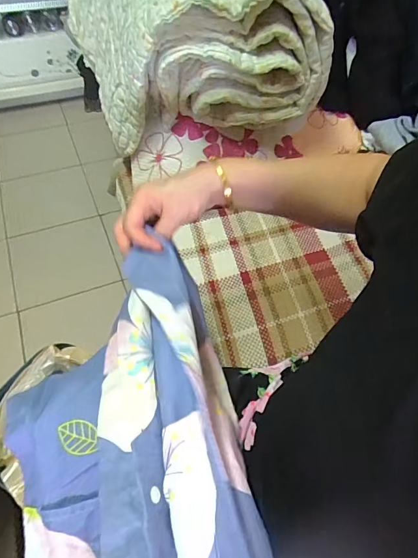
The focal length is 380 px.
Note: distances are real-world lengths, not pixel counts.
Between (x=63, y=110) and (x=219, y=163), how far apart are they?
1.485m

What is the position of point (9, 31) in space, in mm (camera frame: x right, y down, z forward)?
(-796, -990, 1527)

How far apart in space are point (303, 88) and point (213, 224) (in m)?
0.312

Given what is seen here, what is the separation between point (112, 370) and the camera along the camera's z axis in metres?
0.380

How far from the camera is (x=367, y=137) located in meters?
0.840

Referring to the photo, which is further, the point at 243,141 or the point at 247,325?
the point at 243,141

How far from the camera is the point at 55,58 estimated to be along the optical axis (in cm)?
157.2

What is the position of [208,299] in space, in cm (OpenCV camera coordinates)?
(0.0, 3.7, 72.7)

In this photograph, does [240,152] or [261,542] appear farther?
[240,152]

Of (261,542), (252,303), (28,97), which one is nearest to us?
(261,542)

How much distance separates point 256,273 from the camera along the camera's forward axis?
0.767m

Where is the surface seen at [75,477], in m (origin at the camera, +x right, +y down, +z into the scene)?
(-0.142, 0.211, 0.425)

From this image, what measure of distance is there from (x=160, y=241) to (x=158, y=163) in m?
0.385

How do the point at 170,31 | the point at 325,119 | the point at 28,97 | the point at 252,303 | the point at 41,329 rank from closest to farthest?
the point at 170,31 → the point at 252,303 → the point at 325,119 → the point at 41,329 → the point at 28,97

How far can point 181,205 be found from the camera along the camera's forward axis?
1.456 ft

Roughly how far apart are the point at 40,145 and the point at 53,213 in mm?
354

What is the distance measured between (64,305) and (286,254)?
26.55 inches

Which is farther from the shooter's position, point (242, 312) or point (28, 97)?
point (28, 97)

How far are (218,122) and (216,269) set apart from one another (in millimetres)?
287

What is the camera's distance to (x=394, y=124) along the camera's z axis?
774mm

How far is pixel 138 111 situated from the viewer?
70.7 centimetres

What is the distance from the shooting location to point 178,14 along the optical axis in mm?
581

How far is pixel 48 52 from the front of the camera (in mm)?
1549
